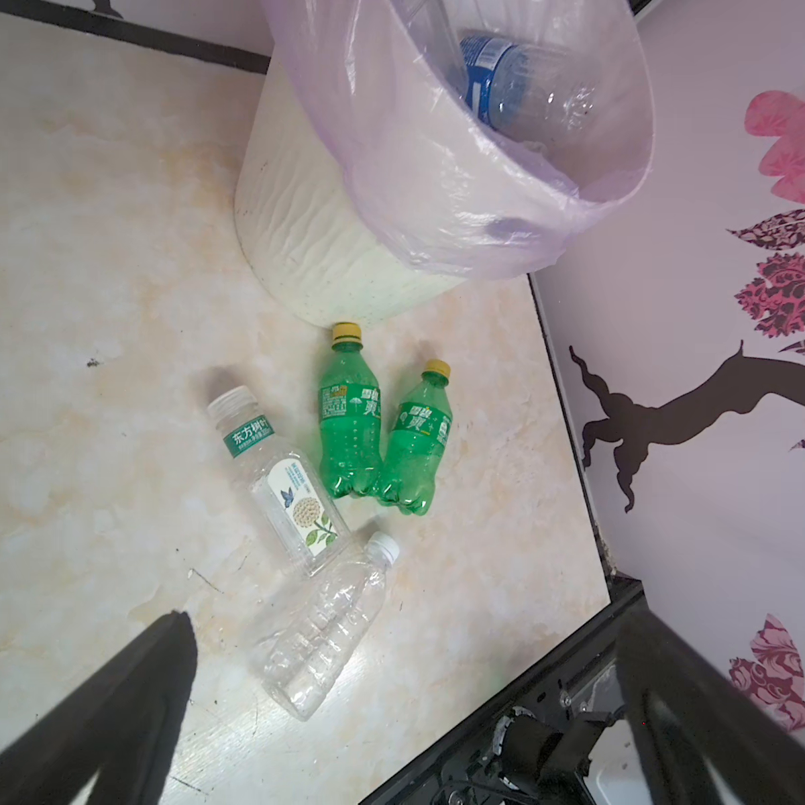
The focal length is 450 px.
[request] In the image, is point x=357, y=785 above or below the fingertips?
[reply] below
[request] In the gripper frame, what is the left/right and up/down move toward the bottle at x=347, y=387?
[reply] left 0.046 metres; down 0.106 metres
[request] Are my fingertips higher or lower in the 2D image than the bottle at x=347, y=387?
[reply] lower
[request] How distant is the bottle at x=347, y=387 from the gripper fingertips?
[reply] about 0.340 metres
